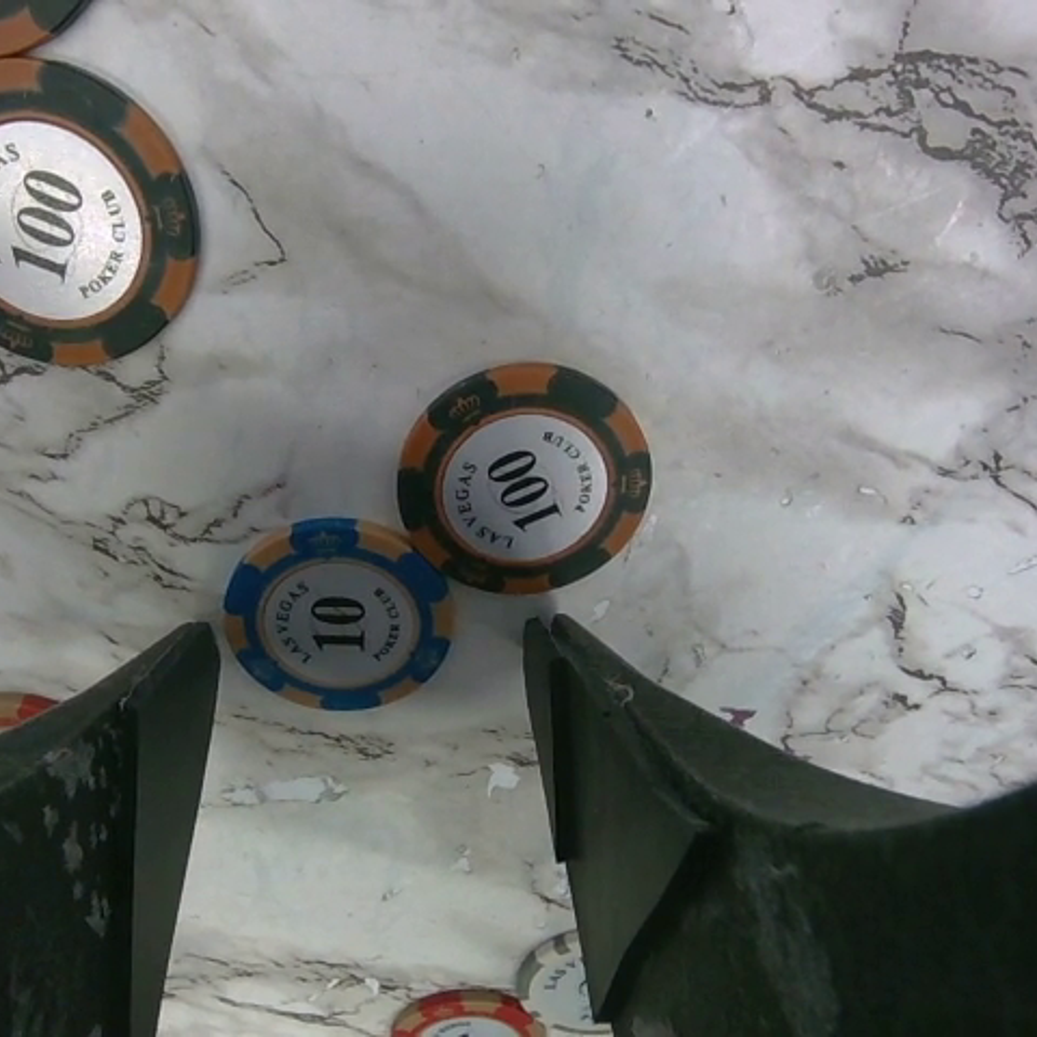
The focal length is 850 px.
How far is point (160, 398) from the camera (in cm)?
12.9
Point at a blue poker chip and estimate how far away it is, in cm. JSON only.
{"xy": [338, 614], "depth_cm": 14.8}
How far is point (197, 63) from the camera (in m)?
0.106
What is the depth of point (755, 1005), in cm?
6.4
